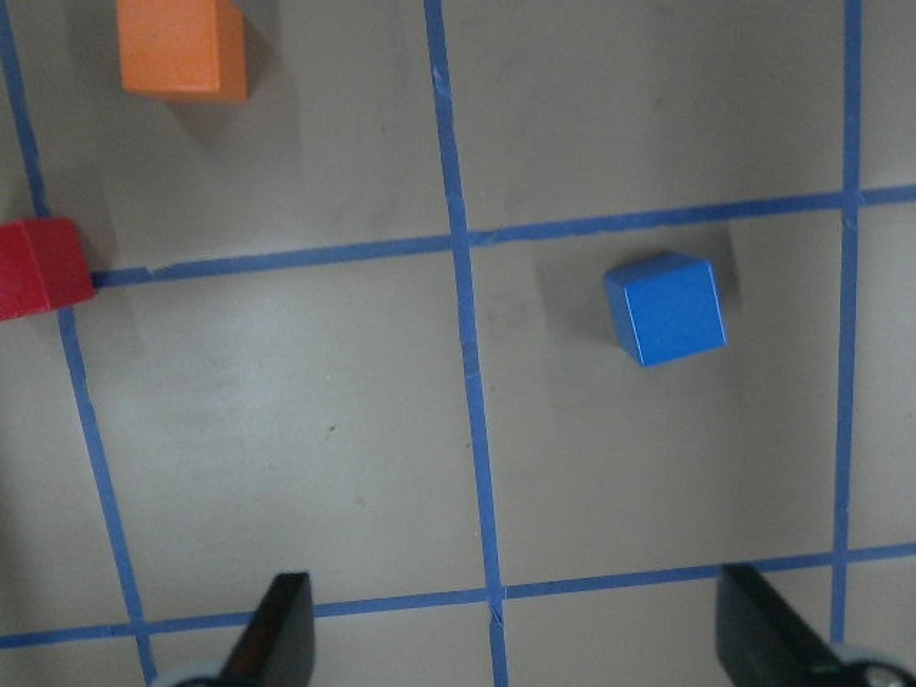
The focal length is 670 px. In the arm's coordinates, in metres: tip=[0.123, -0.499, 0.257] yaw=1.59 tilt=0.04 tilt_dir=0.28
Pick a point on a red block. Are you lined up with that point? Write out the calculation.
Red block: at (46, 278)
Where the gripper would land: (476, 371)
Error right in the image ≈ -0.234 m
Error up in the image ≈ 0.068 m
Image right, in the arm's axes = (cos(yaw), sin(yaw)) = (cos(1.59), sin(1.59)) = (-0.019, 1.000)
Image up, in the arm's axes = (-sin(yaw), cos(yaw)) = (-1.000, -0.019)
Move = error right · image right + error up · image up = -0.234 · (-0.019, 1.000) + 0.068 · (-1.000, -0.019) = (-0.064, -0.235) m
Goal = tip + move = (0.123, -0.499) + (-0.064, -0.235) = (0.059, -0.734) m
Length of the move = √((-0.064)² + (-0.235)²) = 0.244 m
Lined up (within 0.02 m)? 0.244 ≥ 0.02, so no
